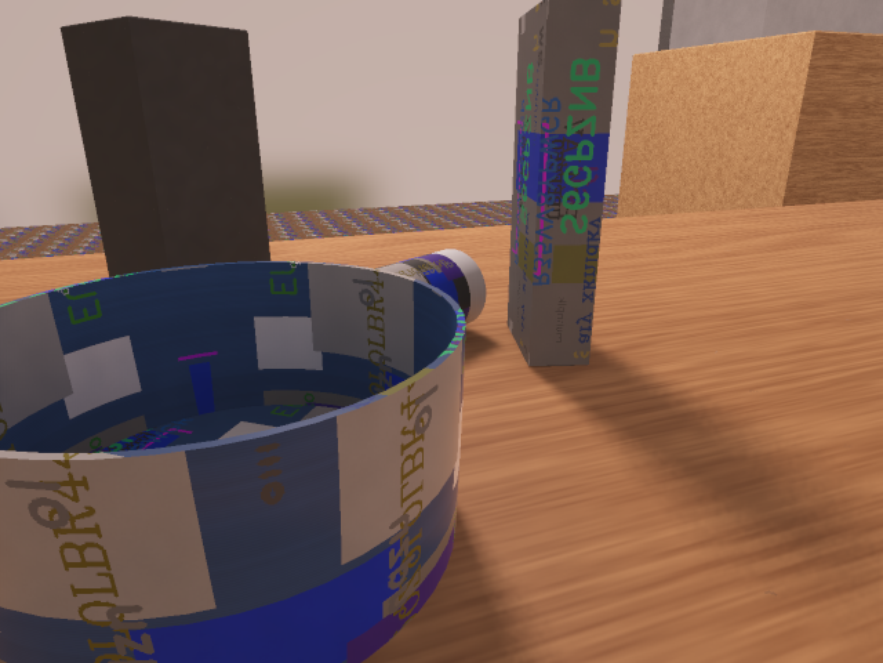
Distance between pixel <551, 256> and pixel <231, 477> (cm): 20.6
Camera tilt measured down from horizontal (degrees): 20
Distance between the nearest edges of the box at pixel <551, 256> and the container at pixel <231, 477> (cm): 9.1
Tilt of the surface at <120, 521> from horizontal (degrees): 88
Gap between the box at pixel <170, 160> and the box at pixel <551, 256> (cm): 17.0
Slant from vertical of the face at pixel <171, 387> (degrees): 2
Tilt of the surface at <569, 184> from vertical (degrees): 0
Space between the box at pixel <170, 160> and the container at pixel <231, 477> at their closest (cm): 14.2
